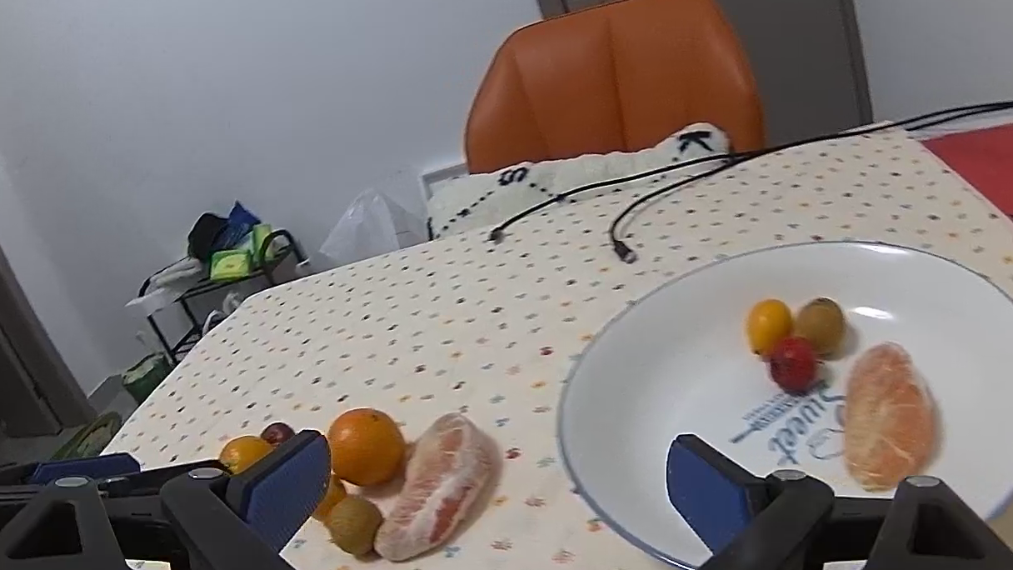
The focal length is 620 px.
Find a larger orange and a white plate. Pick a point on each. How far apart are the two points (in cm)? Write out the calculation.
Larger orange: pixel (364, 439), depth: about 29.7 cm
White plate: pixel (670, 367), depth: about 29.4 cm
Difference across the image: about 15.4 cm
Depth difference = 29.7 - 29.4 = 0.3 cm
Straight-line distance = sqrt(difference across the image^2 + depth difference^2) = sqrt(15.4^2 + 0.3^2) = 15.4 cm
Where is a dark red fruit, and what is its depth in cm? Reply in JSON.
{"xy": [795, 364], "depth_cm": 25.0}
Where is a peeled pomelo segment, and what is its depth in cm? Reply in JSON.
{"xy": [887, 409], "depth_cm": 20.3}
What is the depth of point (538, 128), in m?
0.97
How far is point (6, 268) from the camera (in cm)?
211.0
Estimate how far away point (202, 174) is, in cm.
198.9
